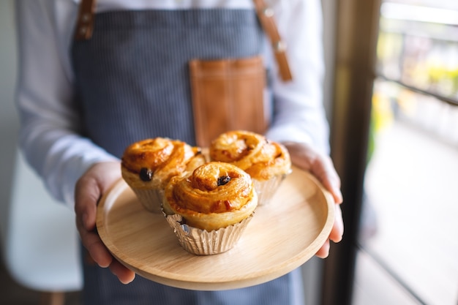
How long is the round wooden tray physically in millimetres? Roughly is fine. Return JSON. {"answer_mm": 230}
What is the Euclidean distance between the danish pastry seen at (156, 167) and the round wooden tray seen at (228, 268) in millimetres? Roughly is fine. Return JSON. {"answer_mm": 151}
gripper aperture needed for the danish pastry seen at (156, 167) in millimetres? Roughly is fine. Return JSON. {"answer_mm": 85}
